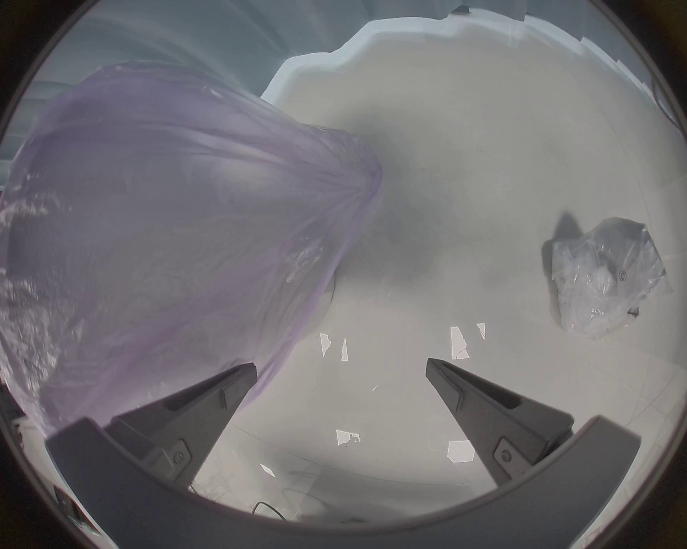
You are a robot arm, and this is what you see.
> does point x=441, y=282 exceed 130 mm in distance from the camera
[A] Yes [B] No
A
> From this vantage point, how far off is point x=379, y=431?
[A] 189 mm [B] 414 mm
A
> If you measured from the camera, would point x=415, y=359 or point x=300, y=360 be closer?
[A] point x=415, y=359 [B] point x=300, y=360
A
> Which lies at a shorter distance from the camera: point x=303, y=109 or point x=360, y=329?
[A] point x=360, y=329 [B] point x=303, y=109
A
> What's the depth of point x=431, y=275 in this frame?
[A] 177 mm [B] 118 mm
A
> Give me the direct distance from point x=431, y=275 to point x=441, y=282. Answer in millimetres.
13 mm
